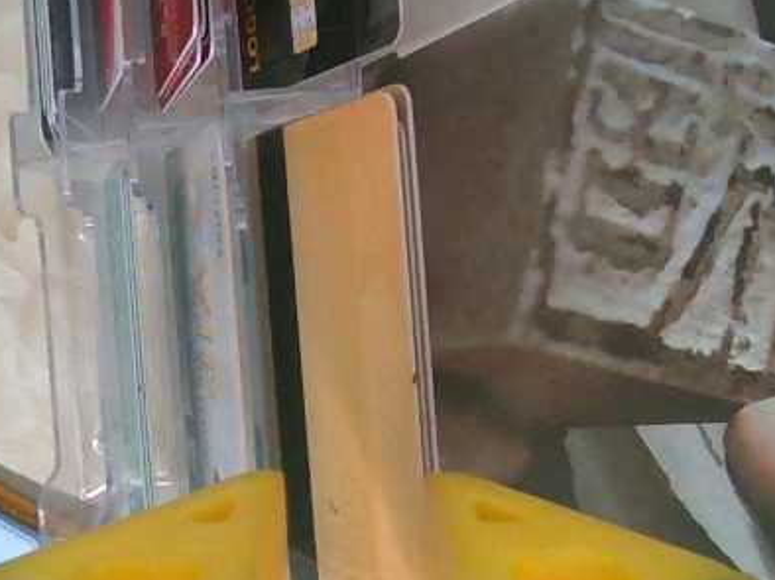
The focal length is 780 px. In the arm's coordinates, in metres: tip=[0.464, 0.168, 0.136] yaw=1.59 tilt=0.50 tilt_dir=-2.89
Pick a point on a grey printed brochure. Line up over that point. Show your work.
Grey printed brochure: pixel (665, 232)
Spot straight below the gripper: (367, 477)
Gap right in the image: about 0.060 m
Gap up in the image: about 0.035 m
Image right, in the arm's axes = (cos(yaw), sin(yaw)) = (cos(1.59), sin(1.59)) = (-0.019, 1.000)
Image up, in the arm's axes = (-sin(yaw), cos(yaw)) = (-1.000, -0.019)
Move = gap right * image right + gap up * image up = 0.060 * (-0.019, 1.000) + 0.035 * (-1.000, -0.019) = (-0.036, 0.059) m
Target = tip + move = (0.464, 0.168) + (-0.036, 0.059) = (0.428, 0.227) m
Length of the move = sqrt((-0.036)^2 + 0.059^2) = 0.069 m
Lined up already (within 0.02 m)? 0.069 >= 0.02, so no
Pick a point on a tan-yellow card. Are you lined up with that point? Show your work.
Tan-yellow card: pixel (360, 331)
Spot straight below the gripper: (367, 477)
Gap right in the image: about -0.001 m
Gap up in the image: about 0.020 m
Image right, in the arm's axes = (cos(yaw), sin(yaw)) = (cos(1.59), sin(1.59)) = (-0.019, 1.000)
Image up, in the arm's axes = (-sin(yaw), cos(yaw)) = (-1.000, -0.019)
Move = gap right * image right + gap up * image up = -0.001 * (-0.019, 1.000) + 0.020 * (-1.000, -0.019) = (-0.020, -0.001) m
Target = tip + move = (0.464, 0.168) + (-0.020, -0.001) = (0.444, 0.167) m
Length of the move = sqrt((-0.020)^2 + (-0.001)^2) = 0.02002 m
Lined up (within 0.02 m)? 0.02002 >= 0.02, so no
